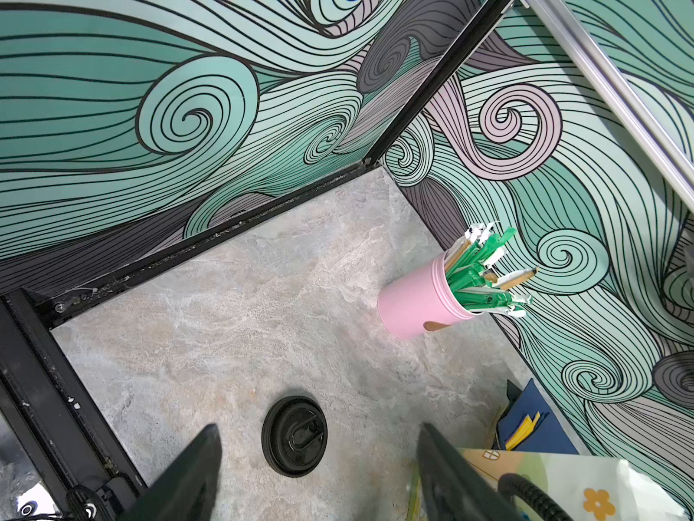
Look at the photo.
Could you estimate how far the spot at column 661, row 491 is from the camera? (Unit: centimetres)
About 32 centimetres from the camera.

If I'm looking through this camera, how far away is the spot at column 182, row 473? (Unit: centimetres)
Close to 7 centimetres.

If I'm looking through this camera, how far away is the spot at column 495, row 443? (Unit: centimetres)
The camera is 54 centimetres from the spot at column 495, row 443.

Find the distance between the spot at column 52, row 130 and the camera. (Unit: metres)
Roughly 0.20 metres.

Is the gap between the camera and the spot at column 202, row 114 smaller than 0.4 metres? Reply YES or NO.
YES

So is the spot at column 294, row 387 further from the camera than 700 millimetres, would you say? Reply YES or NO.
NO

